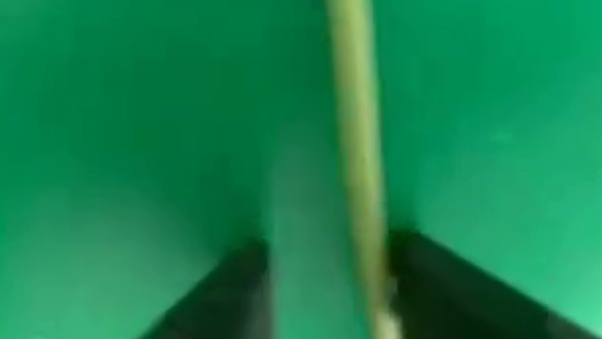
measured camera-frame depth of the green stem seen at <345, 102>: 0.085 m
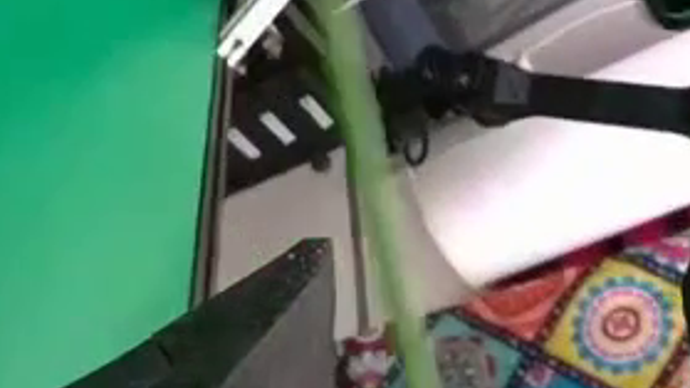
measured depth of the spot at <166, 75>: 0.548 m
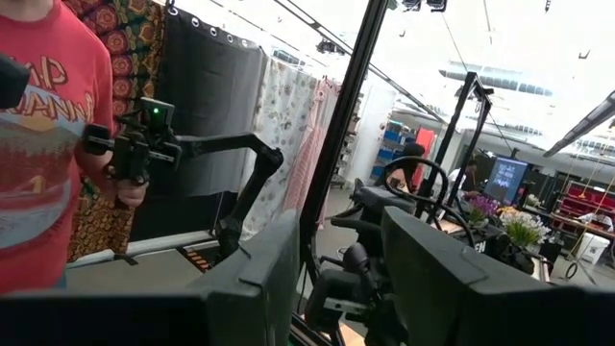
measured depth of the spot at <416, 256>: 0.080 m
